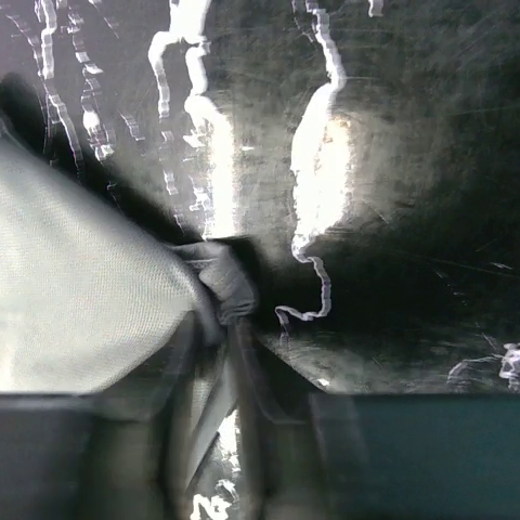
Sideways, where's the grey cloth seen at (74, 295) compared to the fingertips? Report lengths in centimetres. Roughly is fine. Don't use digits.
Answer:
six centimetres to the left
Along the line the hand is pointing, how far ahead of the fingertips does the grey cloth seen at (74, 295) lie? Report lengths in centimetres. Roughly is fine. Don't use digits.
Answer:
three centimetres
